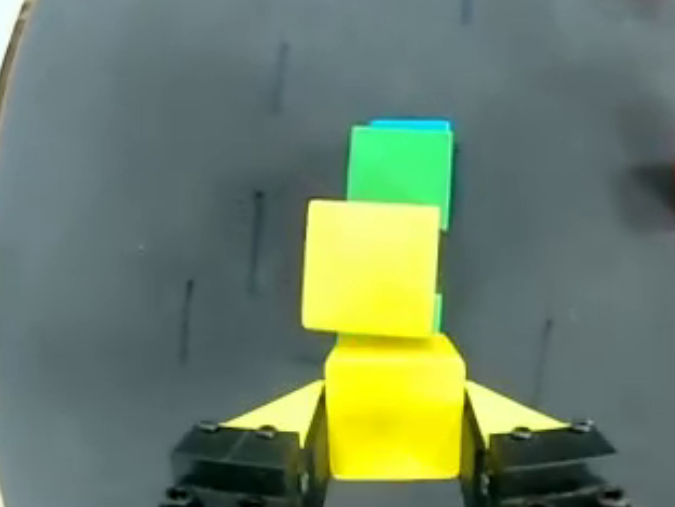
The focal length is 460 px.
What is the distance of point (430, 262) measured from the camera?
100 millimetres

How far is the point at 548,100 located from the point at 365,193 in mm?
105

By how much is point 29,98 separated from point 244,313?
0.208 m

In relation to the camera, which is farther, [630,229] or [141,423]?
[141,423]

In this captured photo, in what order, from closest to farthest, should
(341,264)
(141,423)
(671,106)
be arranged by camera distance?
(341,264), (671,106), (141,423)

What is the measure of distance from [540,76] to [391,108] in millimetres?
69

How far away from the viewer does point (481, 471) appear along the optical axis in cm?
7.6

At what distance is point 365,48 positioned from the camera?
191 mm

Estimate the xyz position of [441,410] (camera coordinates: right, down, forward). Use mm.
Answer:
(23, 36, 97)

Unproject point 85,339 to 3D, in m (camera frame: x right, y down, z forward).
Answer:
(-0.143, 0.050, 0.224)

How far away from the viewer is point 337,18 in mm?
194

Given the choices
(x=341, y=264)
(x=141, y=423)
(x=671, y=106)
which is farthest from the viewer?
(x=141, y=423)

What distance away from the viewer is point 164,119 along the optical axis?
21.3 cm

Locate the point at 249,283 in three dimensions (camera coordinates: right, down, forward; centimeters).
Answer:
(-4.0, 1.4, 20.3)

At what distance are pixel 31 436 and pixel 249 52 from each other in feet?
0.920

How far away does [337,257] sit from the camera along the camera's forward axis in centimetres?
10.5

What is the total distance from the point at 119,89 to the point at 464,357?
223mm

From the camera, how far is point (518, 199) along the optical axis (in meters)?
0.178

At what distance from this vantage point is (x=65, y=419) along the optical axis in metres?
0.230

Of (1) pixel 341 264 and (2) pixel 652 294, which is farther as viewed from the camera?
(2) pixel 652 294

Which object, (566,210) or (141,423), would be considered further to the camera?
(141,423)

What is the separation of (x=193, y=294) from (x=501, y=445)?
0.167 metres

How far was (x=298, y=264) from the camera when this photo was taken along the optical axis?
0.198 m
